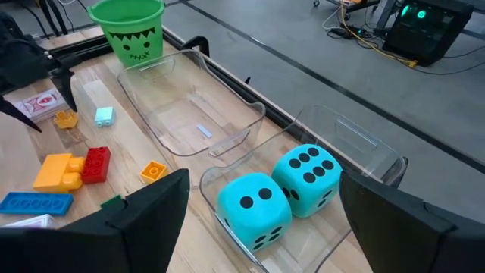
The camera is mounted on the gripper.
Q1. Swinging the camera left or right would put the long blue brick at (20, 203) closer to the centre of view. Which is it?
A1. left

Q2. Suppose the yellow block at (57, 179) gets bumped leftward in the photo. Does that move it toward the centre?
A2. no

Q3. To centre the long blue brick at (20, 203) in view, should the wrist camera pan right or left?
A3. left

